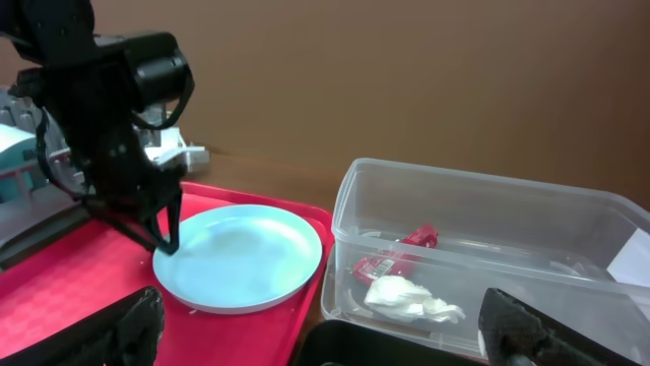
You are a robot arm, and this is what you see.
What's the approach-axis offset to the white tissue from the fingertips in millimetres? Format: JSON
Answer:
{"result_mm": 153}
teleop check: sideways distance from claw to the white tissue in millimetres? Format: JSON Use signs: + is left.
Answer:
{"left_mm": -68}
